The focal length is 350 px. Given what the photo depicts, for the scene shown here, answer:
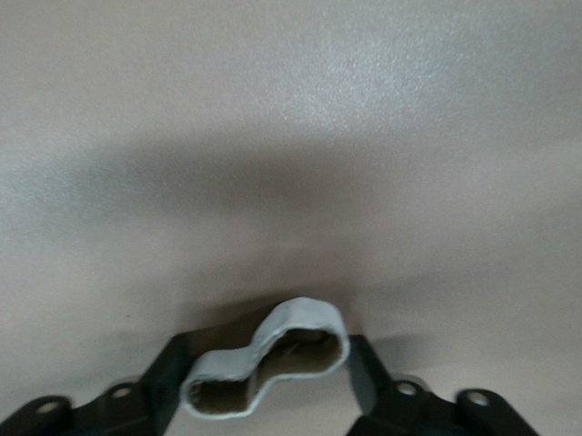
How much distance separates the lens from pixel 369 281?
0.433ft

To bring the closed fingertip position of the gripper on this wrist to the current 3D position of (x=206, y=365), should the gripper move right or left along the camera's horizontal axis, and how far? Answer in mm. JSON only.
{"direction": "left", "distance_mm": 23}

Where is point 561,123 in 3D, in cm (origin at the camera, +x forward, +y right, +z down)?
(11.6, 8.9, -3.2)

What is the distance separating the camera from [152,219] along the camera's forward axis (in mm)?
128

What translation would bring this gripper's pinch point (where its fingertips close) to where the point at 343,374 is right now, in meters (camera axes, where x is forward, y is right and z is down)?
(-0.021, 0.031, 0.004)

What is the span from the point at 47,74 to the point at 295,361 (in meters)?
0.133

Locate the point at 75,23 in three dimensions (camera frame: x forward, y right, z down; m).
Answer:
(0.113, -0.070, -0.064)

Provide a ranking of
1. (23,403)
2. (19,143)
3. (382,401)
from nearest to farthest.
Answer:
(382,401)
(19,143)
(23,403)

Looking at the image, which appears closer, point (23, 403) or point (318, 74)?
point (318, 74)

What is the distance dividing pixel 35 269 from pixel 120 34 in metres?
0.093

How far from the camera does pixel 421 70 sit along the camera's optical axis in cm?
11.3

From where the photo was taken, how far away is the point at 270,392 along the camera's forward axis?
14.6cm

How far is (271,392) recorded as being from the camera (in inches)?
5.74

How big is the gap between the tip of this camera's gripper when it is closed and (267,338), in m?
0.042

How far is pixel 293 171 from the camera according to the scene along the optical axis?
0.404 feet

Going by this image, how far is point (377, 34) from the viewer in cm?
11.1

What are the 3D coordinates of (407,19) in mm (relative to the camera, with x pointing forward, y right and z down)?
(110, 36, -63)

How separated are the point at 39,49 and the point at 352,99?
0.105 metres

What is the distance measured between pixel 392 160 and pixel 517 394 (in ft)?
0.361

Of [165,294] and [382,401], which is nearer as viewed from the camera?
[382,401]

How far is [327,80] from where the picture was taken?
115 mm

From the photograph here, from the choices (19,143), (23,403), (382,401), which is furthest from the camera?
(23,403)

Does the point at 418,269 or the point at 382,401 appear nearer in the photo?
the point at 382,401

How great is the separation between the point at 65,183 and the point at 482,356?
17.1 centimetres

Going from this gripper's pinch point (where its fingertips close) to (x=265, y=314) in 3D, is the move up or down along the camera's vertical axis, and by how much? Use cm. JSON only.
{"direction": "up", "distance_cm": 2.2}

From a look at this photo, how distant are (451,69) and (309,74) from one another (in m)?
0.046

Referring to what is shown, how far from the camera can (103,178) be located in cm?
12.5
